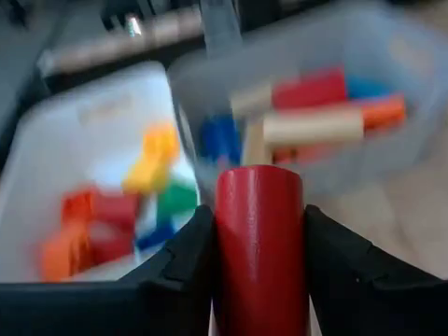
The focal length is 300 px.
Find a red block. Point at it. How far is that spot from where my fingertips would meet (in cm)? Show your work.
Where the fingertips would meet: pixel (255, 223), depth ≈ 11.0 cm
Red block: pixel (260, 306), depth ≈ 8.0 cm
Ahead = object depth - fingertip depth = 8.0 - 11.0 = -3.0 cm
Right of the fingertips ≈ -0.1 cm
Down from the fingertips ≈ 1.7 cm
Total distance = √(ahead² + right² + down²) = √((-3.0)² + (-0.1)² + 1.7²) = 3.4 cm
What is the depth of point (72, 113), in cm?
29.1
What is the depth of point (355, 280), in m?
0.065
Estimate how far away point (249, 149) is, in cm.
25.1
